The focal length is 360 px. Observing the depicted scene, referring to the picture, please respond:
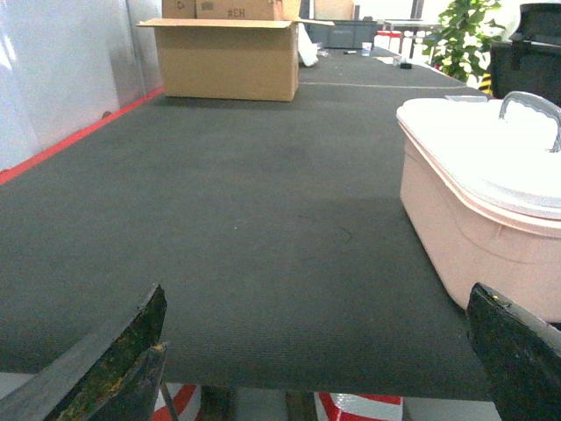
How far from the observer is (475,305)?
97 millimetres

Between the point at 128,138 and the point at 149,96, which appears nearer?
the point at 128,138

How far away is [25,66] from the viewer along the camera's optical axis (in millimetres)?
762

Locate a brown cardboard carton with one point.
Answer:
[230, 56]

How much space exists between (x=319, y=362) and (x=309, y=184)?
0.370 metres

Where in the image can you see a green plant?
(456,39)

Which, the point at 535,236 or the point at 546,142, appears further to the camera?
the point at 546,142

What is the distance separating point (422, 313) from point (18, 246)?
20.98 inches

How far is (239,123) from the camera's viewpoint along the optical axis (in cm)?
99.1

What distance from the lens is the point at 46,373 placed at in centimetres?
6.8

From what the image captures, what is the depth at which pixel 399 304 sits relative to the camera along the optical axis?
397 mm

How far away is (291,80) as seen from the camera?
117.0cm

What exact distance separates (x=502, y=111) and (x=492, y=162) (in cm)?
16.5

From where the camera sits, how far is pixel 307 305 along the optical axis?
0.397 m

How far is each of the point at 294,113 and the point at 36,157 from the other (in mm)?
678

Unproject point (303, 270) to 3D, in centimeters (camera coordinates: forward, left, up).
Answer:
(44.6, -2.2, -6.6)

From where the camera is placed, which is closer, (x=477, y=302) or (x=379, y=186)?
(x=477, y=302)

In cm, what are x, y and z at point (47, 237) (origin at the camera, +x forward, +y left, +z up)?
(50.5, 34.2, -2.7)

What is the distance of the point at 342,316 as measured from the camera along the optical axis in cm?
38.5
